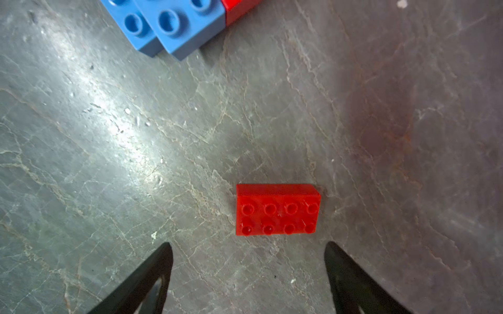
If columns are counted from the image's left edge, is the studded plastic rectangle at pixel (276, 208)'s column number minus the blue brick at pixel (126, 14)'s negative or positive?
Positive
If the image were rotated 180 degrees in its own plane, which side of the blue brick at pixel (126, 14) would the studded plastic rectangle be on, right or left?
Left
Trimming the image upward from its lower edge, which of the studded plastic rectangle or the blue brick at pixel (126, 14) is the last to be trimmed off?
The blue brick
